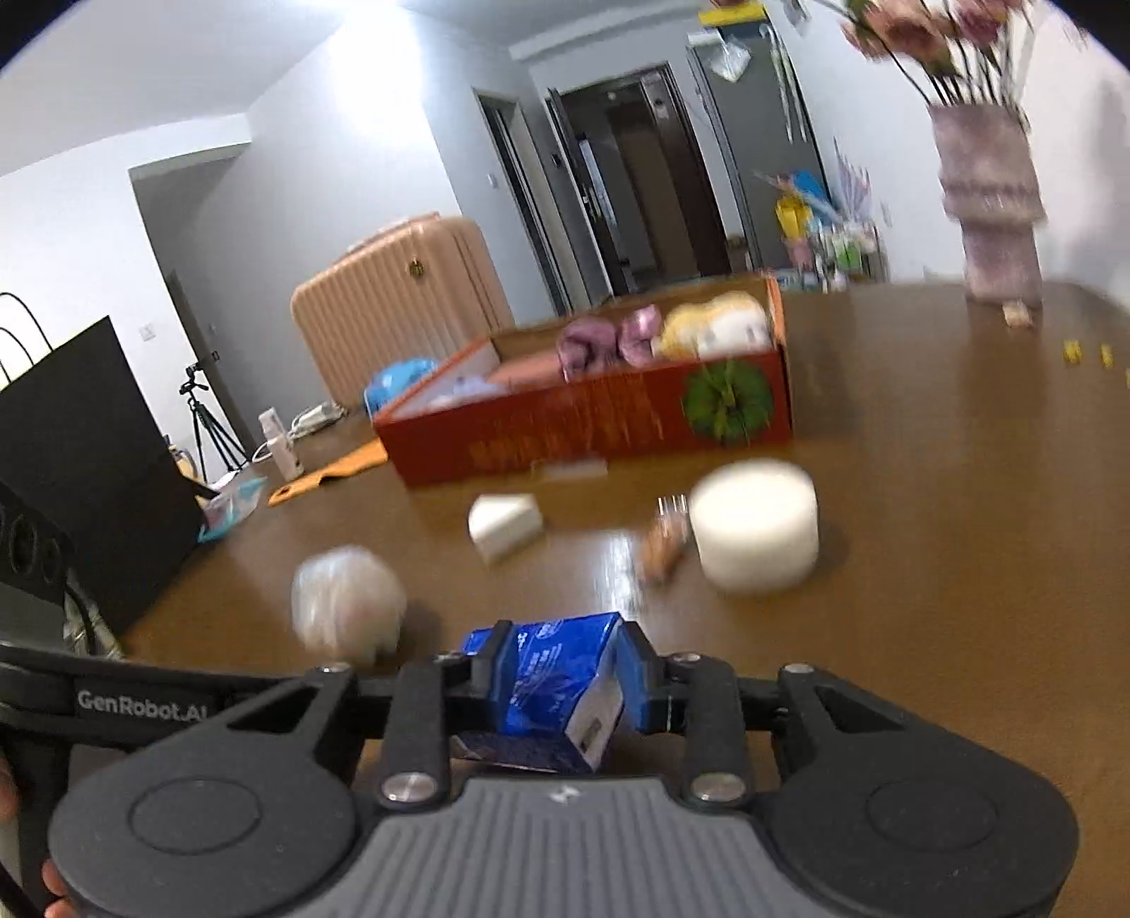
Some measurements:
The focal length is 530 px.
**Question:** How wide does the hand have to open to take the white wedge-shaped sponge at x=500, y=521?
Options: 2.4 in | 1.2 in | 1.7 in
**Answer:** 1.7 in

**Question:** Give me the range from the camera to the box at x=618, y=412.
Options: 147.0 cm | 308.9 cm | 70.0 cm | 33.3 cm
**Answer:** 33.3 cm

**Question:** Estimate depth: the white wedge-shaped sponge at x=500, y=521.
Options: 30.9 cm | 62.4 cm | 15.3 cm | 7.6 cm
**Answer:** 30.9 cm

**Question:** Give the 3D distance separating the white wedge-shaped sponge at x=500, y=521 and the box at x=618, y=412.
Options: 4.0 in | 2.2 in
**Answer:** 4.0 in

